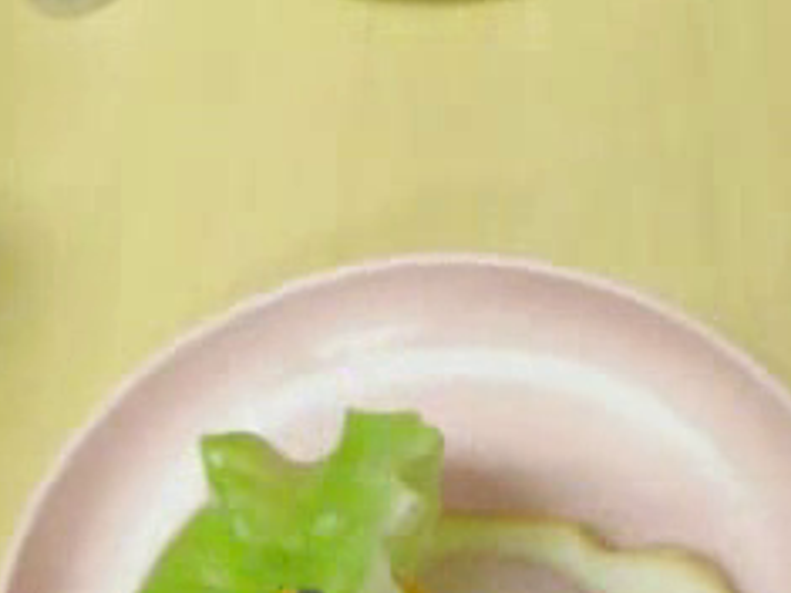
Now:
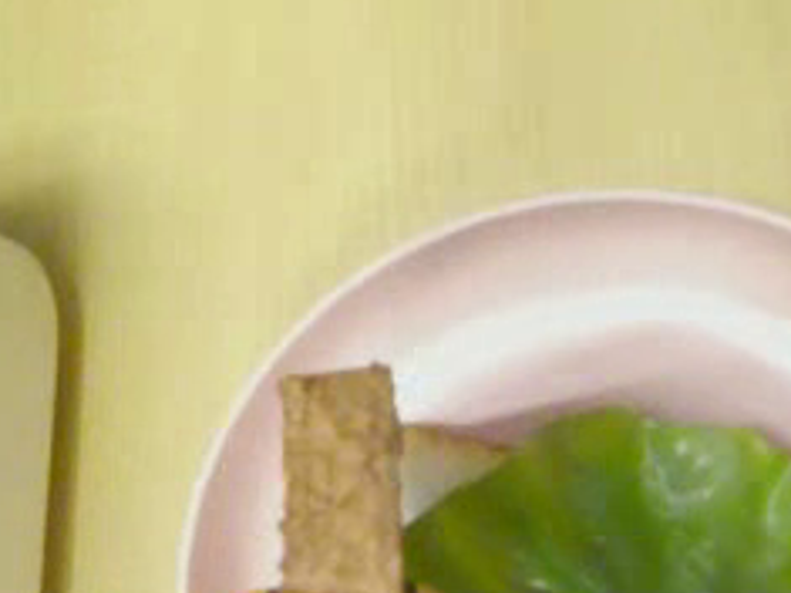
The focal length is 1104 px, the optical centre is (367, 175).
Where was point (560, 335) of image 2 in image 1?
[423, 381]
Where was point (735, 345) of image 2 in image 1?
[577, 417]
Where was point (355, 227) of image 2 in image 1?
[236, 294]
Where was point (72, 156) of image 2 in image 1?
out of view
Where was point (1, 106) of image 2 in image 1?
out of view
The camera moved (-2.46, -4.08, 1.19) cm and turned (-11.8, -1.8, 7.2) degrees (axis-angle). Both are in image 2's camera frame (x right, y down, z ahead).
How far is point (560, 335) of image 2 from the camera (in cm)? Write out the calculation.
In image 1: (423, 381)
Lens distortion: too large to triangulate
Estimated depth ≈ 27.2 cm
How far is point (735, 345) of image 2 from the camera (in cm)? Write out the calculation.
In image 1: (577, 417)
Lens distortion: too large to triangulate
Estimated depth ≈ 25.2 cm
